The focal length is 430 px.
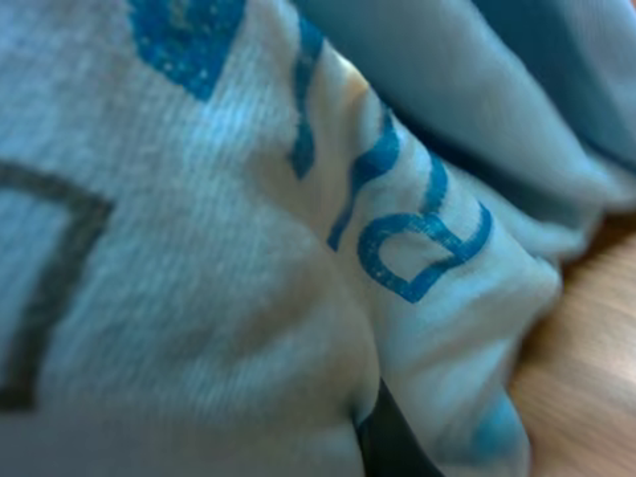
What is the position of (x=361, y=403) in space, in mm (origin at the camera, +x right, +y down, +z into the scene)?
(8, 30, 77)

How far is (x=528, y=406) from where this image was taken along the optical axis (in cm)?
18.5

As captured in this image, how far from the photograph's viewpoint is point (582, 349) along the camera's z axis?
179 mm

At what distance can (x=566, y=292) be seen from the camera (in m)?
0.190

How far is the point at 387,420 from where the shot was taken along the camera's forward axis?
68 mm

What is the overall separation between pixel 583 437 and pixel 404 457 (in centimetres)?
15.7

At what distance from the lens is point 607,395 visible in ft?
0.552

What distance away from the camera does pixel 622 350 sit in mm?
170

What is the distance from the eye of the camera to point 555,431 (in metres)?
0.176

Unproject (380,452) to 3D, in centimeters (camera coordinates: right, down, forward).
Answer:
(0.9, 3.0, 5.9)

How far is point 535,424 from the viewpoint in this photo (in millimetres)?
181

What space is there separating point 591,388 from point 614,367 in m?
0.013

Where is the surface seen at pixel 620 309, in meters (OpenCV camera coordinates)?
(0.130, 0.031, 0.175)

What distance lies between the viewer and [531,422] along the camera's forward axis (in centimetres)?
18.2

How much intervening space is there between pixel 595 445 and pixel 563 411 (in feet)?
0.054
